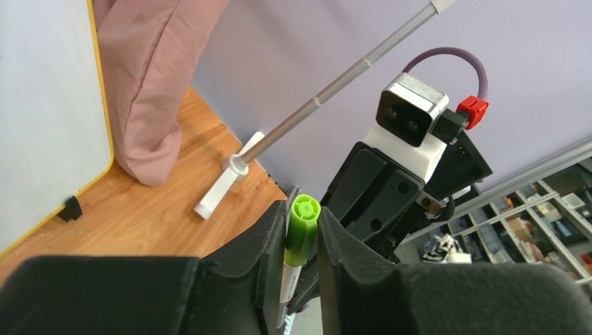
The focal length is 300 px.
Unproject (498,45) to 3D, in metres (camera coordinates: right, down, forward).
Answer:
(0.414, -0.264, 0.624)

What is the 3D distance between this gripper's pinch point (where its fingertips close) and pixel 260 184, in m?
0.609

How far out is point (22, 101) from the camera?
275 millimetres

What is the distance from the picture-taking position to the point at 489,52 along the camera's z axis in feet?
2.080

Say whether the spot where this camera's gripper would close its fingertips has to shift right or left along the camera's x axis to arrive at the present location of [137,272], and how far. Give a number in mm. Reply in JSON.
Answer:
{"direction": "left", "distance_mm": 17}

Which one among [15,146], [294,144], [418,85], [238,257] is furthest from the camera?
[294,144]

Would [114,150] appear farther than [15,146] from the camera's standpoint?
Yes

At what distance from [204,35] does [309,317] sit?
55.7 cm

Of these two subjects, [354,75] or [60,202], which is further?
[354,75]

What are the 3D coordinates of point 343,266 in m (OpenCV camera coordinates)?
(0.010, 0.022, 0.069)

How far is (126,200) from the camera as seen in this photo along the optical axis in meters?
0.453

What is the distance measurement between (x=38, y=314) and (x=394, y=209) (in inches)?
7.98

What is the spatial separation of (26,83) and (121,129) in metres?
0.143

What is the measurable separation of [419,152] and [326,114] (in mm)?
564

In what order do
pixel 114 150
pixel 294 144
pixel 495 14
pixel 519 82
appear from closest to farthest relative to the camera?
pixel 114 150 < pixel 495 14 < pixel 519 82 < pixel 294 144

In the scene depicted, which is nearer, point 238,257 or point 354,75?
point 238,257

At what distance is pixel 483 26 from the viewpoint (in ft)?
2.022

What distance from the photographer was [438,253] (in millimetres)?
4104

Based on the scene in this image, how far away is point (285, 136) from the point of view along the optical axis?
0.826m

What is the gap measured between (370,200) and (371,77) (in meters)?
0.559

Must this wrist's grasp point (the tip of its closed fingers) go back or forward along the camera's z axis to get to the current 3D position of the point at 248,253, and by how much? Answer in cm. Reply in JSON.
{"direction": "back", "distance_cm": 6.9}

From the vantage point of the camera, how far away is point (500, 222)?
4.590 m

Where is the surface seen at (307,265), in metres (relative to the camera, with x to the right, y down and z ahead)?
(0.004, 0.061, 0.195)

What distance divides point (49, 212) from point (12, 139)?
0.322ft

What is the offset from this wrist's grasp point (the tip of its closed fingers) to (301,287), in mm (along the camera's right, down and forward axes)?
(1, 54, 38)

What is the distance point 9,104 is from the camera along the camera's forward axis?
265 millimetres

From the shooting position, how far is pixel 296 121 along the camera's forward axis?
23.53 inches
